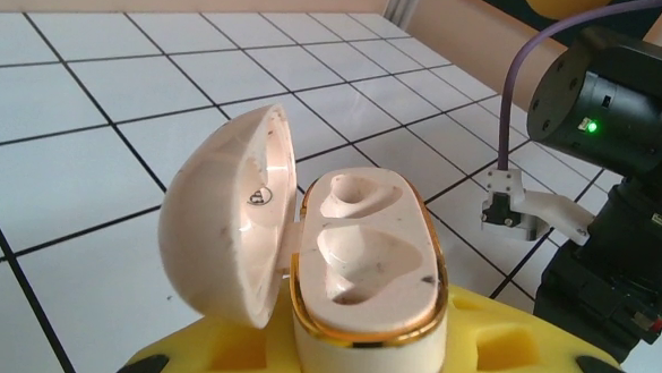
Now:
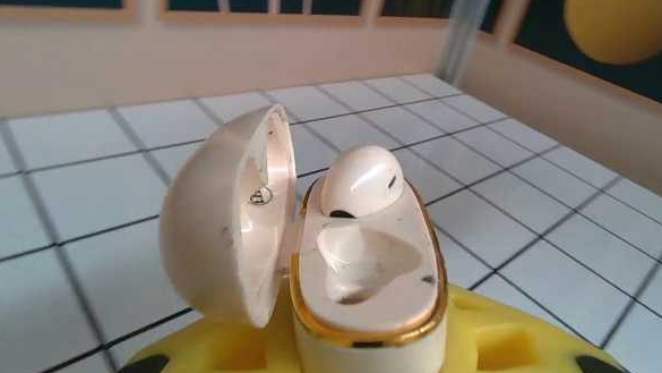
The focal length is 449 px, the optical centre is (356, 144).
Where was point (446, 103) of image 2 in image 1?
[392, 45]
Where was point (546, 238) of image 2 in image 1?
[473, 178]
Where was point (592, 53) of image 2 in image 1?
[537, 7]
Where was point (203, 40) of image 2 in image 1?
out of view
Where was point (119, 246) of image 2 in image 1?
[32, 159]
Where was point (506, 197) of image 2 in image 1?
[440, 138]
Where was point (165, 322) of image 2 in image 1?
[83, 236]
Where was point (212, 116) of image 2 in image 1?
[143, 33]
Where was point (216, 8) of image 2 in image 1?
out of view
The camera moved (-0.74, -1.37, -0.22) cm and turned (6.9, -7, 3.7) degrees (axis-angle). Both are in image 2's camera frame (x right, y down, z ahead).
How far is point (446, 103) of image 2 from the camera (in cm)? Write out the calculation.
Same point in image 1: (392, 45)
Lens distortion: small
Without the rotation = (392, 45) rotated by (-6.9, 7, -3.7) degrees = (442, 96)
Shift in y = 96 − 103 = -7 px, too small to triangulate
Estimated depth ≈ 77.7 cm
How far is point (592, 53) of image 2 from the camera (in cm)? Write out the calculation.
Same point in image 1: (537, 7)
Lens distortion: small
Without the rotation = (537, 7) rotated by (-6.9, 7, -3.7) degrees = (589, 45)
Shift in y = 45 − 53 = -8 px, too small to triangulate
Estimated depth ≈ 74.6 cm
